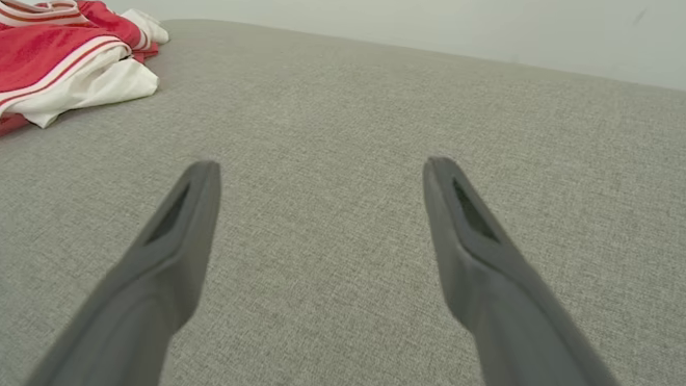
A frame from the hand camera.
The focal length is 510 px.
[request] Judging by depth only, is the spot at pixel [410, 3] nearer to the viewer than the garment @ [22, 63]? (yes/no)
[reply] no
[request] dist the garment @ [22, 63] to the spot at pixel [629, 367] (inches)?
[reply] 18.0
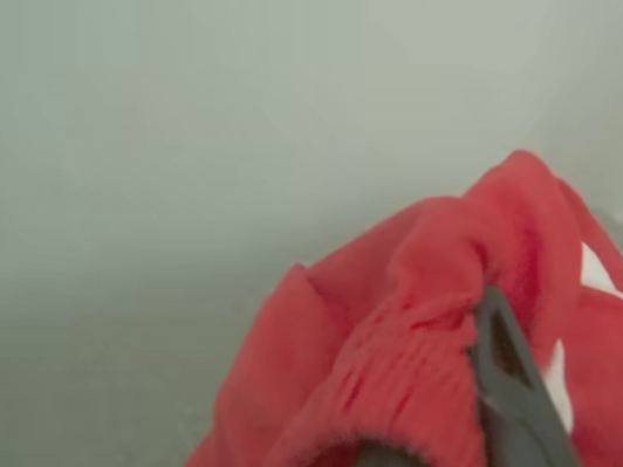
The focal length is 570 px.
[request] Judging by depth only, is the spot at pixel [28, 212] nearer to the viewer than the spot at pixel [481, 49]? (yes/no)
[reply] yes
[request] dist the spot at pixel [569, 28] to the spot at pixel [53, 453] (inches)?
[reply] 27.5
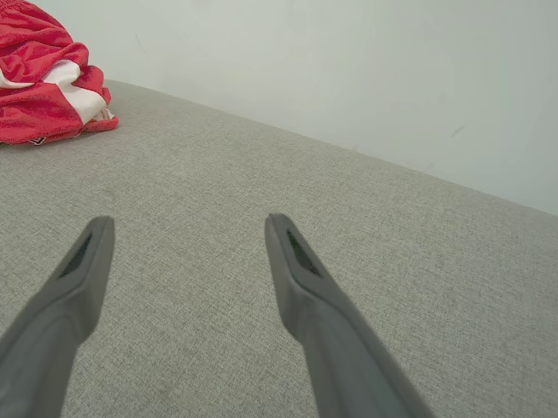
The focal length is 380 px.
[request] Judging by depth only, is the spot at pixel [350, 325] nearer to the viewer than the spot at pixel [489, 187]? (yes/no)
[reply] yes
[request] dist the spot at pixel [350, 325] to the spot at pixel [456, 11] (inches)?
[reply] 21.4
